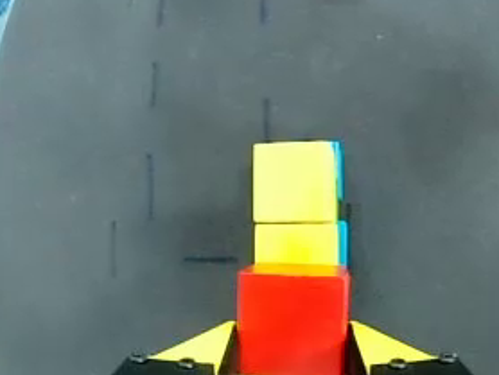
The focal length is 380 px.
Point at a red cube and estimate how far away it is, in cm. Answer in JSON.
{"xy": [291, 320], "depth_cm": 10.8}
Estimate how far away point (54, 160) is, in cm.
26.7
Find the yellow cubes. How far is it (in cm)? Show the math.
Pixel: (295, 182)
Opposite edges: (252, 182), (341, 182)
Size in pixels = 341 - 252 = 89 px
Physical size ≈ 3.4 cm
Depth = focal length × physical size / size in pixels = 380 × 3.4 / 89 = 14.5 cm
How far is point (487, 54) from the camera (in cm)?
22.2
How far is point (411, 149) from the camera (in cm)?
22.3
